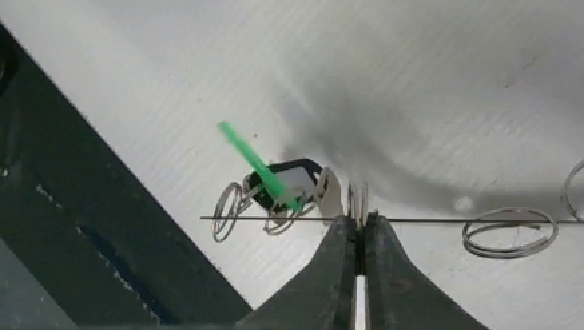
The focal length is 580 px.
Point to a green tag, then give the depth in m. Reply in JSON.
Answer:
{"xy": [245, 154], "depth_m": 0.292}

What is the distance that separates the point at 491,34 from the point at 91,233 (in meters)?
0.266

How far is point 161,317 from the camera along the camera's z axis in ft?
1.199

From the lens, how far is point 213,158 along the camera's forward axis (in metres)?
0.311

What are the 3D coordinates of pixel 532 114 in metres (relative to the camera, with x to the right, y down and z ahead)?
(0.100, -0.021, 0.229)

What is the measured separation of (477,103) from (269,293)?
0.512ft

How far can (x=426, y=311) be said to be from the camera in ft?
0.272

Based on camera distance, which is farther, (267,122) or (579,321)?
(267,122)

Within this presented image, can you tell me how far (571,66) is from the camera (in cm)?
21.6

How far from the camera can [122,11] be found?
1.020 ft

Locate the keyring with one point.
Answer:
[549,221]

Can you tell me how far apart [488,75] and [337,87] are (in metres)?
0.069

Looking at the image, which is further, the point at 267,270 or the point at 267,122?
the point at 267,270

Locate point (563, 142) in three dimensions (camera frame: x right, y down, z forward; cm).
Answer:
(11.2, -0.9, 22.6)

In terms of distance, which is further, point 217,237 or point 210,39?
point 217,237

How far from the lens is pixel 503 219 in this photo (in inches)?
9.73

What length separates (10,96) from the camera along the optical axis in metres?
0.369

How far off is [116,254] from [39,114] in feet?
0.311

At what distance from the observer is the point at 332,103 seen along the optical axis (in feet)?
0.887
